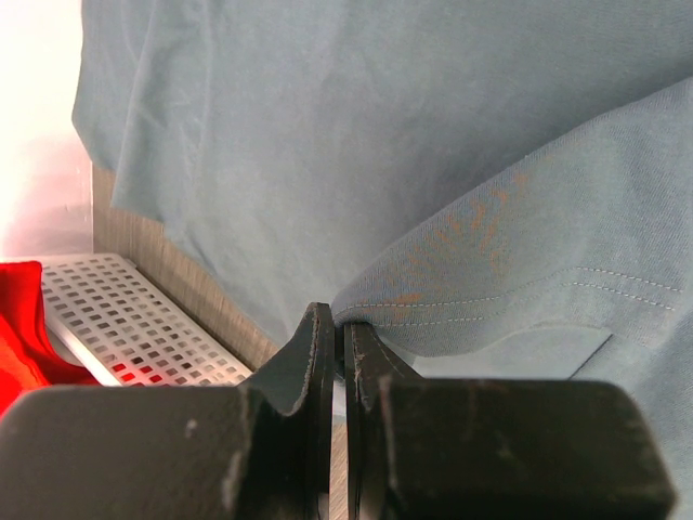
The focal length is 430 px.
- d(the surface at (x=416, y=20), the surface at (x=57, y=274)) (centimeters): 33
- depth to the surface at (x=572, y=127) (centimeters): 17
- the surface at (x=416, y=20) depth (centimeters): 19
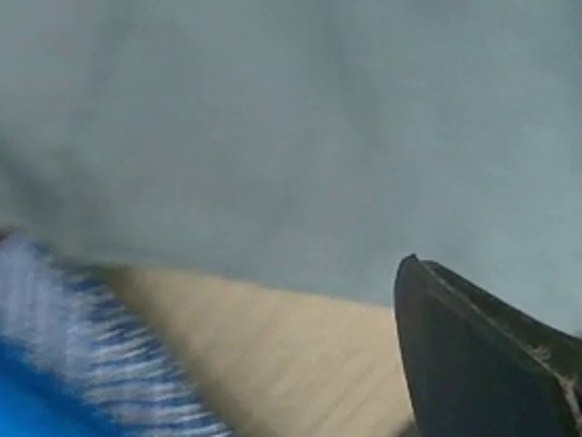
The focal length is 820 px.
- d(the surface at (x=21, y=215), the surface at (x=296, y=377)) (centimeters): 10
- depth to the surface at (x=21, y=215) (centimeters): 25
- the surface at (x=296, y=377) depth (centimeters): 26
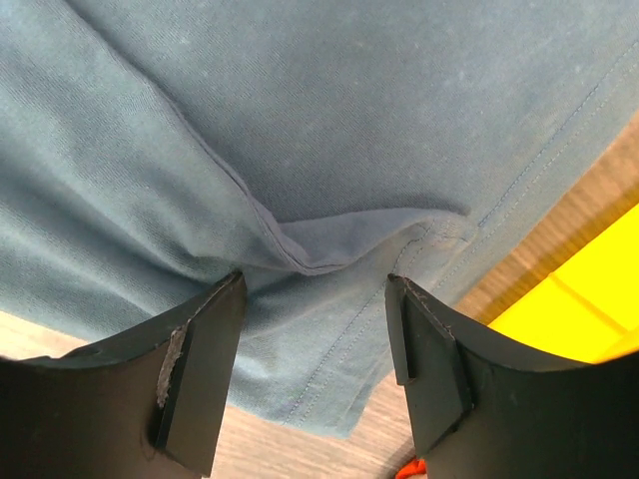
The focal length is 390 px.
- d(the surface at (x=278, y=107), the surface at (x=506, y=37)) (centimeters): 8
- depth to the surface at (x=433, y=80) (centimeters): 13
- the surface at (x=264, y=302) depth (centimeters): 15
